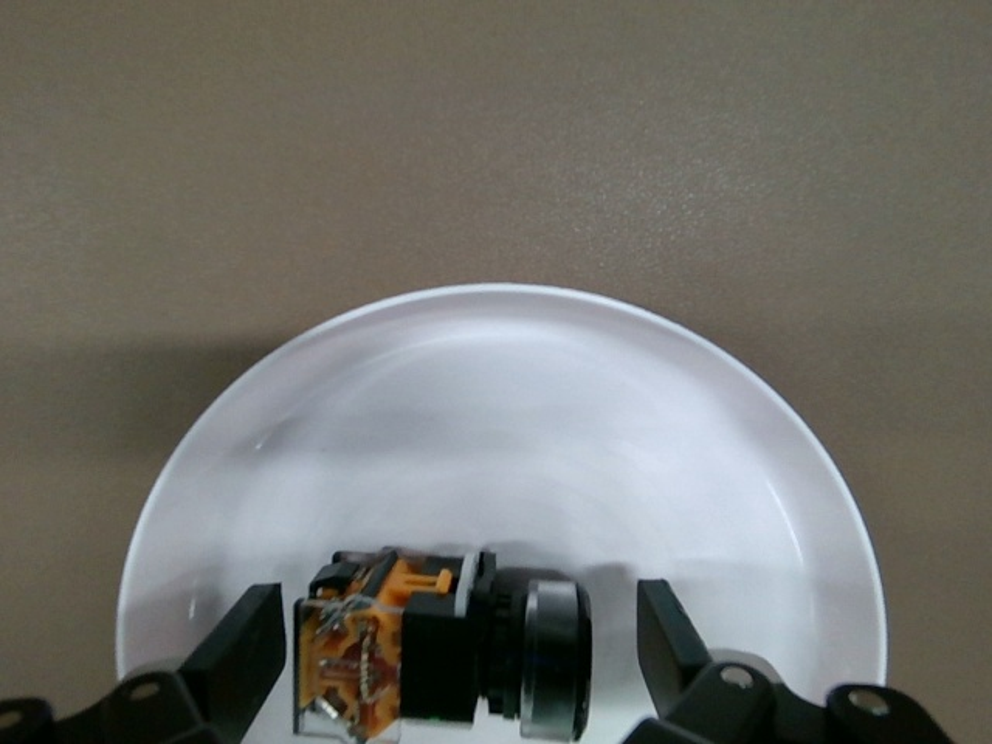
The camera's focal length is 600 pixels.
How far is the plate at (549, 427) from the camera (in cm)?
14.1
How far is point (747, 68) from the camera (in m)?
0.146
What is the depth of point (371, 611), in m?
0.134
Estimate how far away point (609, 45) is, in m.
0.145
